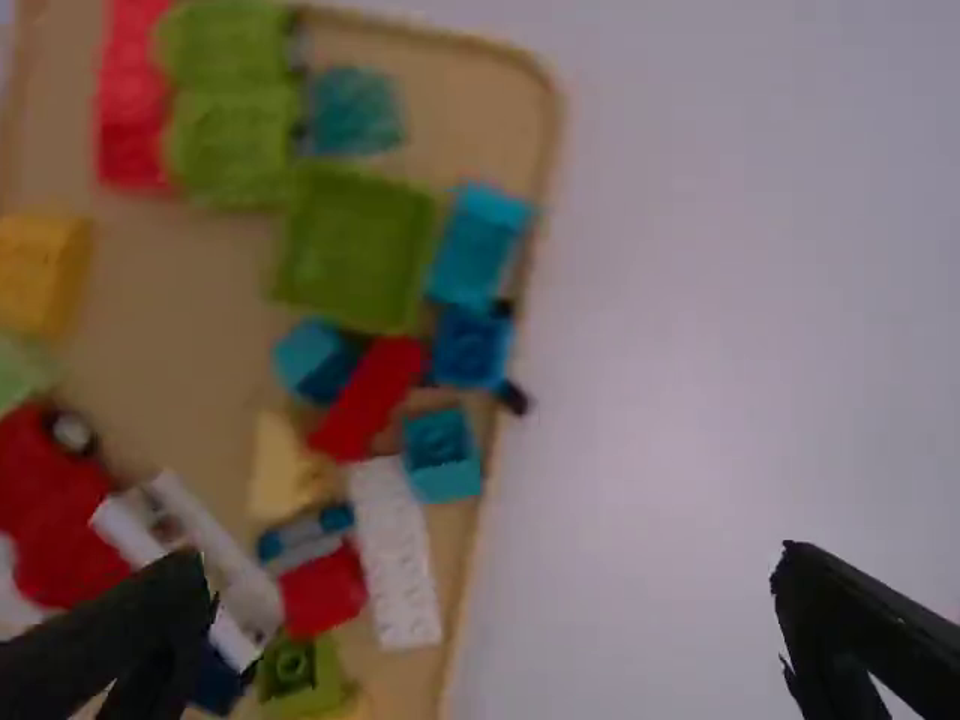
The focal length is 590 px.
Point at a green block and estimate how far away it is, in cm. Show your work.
Pixel: (357, 248)
Endpoints: (335, 323), (373, 175)
Size in the image = √((373 - 335)² + (323 - 175)²) = 153 px
Physical size ≈ 6.6 cm
Depth = focal length · physical size / size in the image = 590 · 6.6 / 153 = 25.5 cm
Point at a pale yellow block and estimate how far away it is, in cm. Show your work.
Pixel: (288, 480)
Endpoints: (253, 464), (326, 472)
Size in the image = √((326 - 253)² + (472 - 464)²) = 73 px
Physical size ≈ 3.4 cm
Depth = focal length · physical size / size in the image = 590 · 3.4 / 73 = 27.5 cm
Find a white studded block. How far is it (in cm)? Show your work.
Pixel: (392, 524)
Endpoints: (379, 458), (410, 647)
Size in the image = √((410 - 379)² + (647 - 458)²) = 192 px
Physical size ≈ 9.8 cm
Depth = focal length · physical size / size in the image = 590 · 9.8 / 192 = 30.1 cm
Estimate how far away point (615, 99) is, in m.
0.292
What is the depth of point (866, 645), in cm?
7.3
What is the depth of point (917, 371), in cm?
29.8
